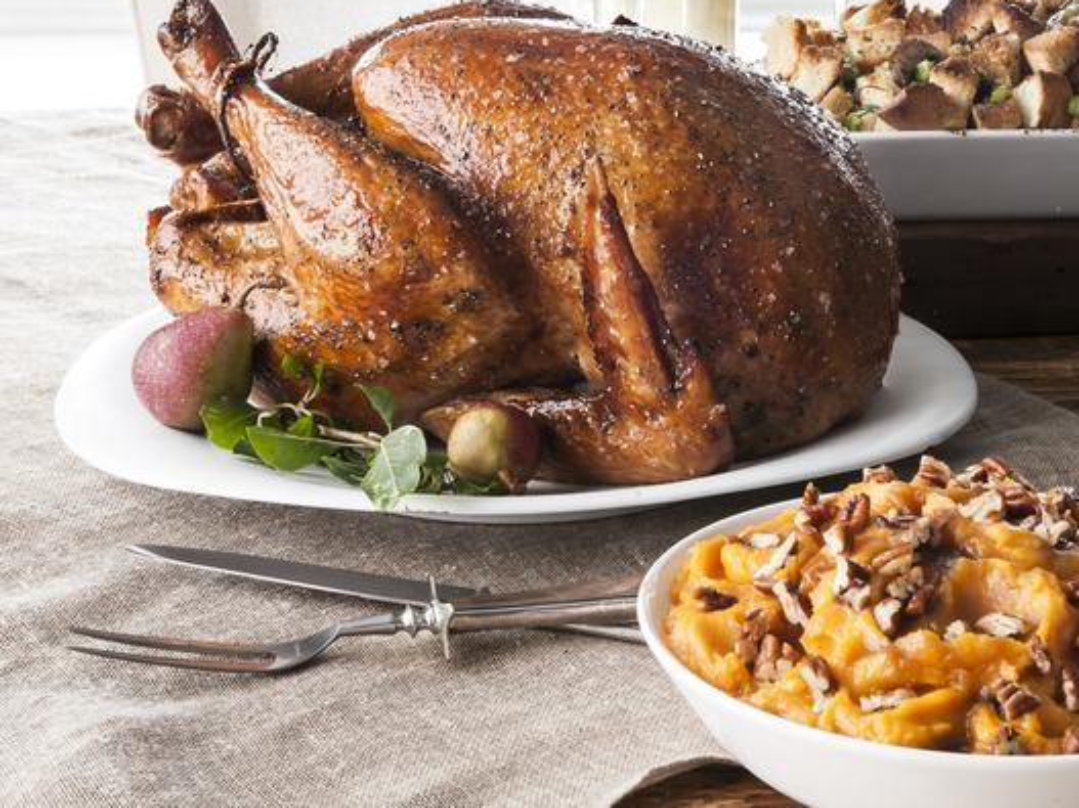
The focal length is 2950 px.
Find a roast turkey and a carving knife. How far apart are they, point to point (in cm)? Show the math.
Roast turkey: at (533, 236), depth: about 129.4 cm
Carving knife: at (390, 586), depth: about 121.5 cm
Gap in the image plane: about 15.6 cm
Depth gap = 129.4 - 121.5 = 7.9 cm
Total distance = sqrt(gap in the image plane^2 + depth gap^2) = sqrt(15.6^2 + 7.9^2) = 17.5 cm
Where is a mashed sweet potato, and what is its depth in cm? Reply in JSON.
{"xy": [985, 618], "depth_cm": 103.7}
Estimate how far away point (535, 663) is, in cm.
117.7
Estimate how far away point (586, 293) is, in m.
1.267
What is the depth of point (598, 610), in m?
1.179
